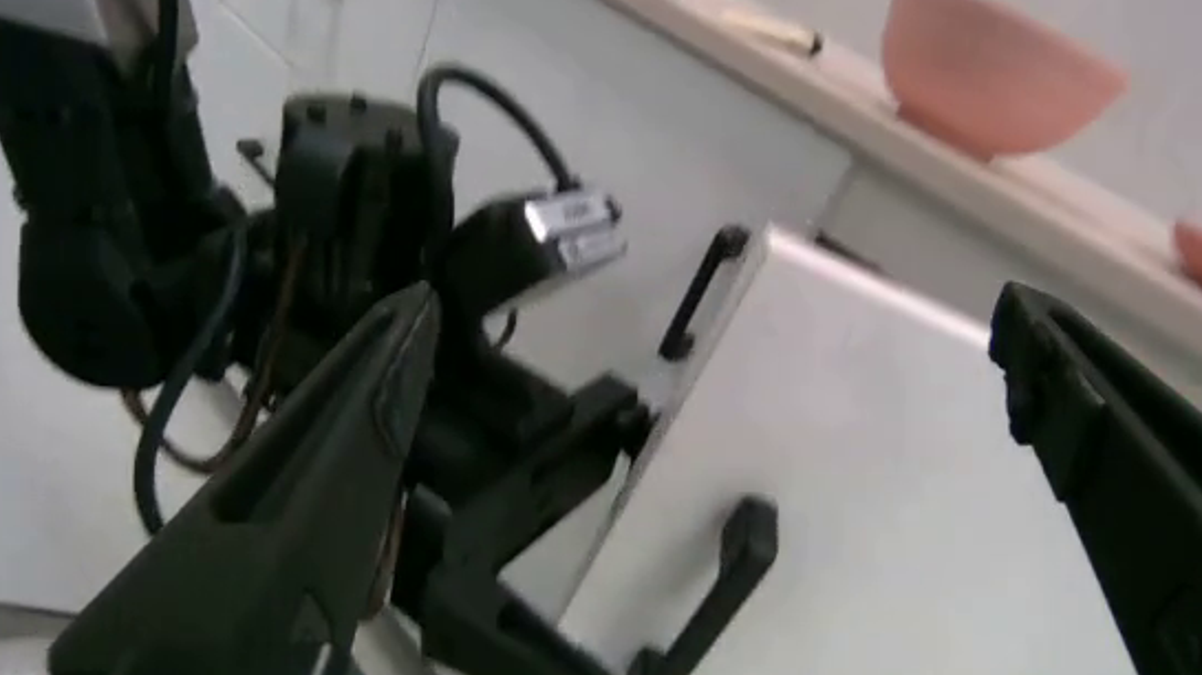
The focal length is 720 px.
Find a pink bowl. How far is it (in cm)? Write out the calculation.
Position in the image: (997, 84)
Edge pixels: (885, 28), (1080, 127)
Size in pixels = √((1080 - 885)² + (127 - 28)²) = 219 px
Real size ≈ 12.5 cm
Depth = focal length × real size / size in pixels = 720 × 12.5 / 219 = 41.1 cm
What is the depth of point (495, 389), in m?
0.233
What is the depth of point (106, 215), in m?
0.251
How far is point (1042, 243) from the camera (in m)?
0.341
